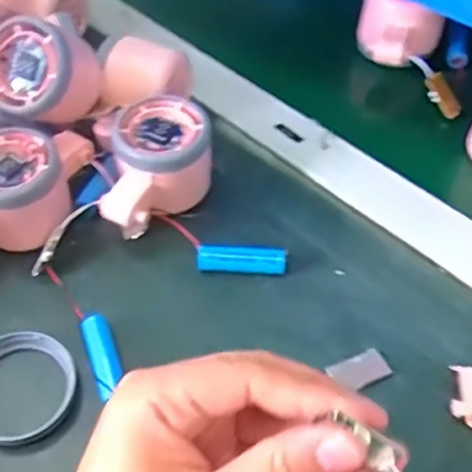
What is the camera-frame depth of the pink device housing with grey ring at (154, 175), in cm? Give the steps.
Opposite edges: (140, 101), (140, 236)
Real size parallel to the image plane ≈ 8.2 cm
Size in pixels = 236 - 101 = 135 px
Focal length ≈ 620 px
Distance from the camera = focal length × real size / size in pixels = 620 × 8.2 / 135 = 37.7 cm
